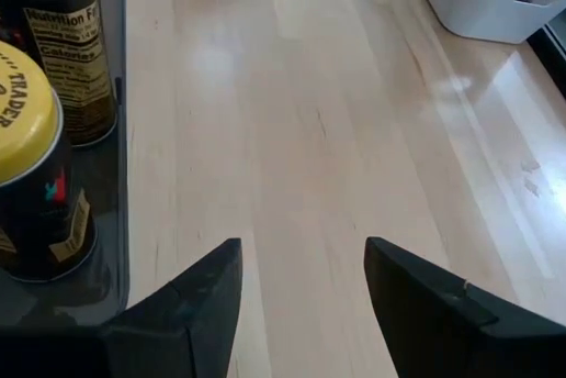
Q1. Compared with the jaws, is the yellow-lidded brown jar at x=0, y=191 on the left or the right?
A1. left

